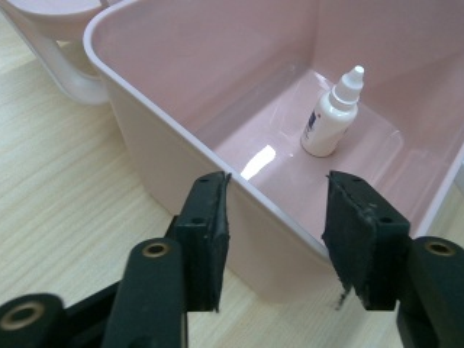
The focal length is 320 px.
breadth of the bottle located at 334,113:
2.9 cm.
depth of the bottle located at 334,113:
22.7 cm.
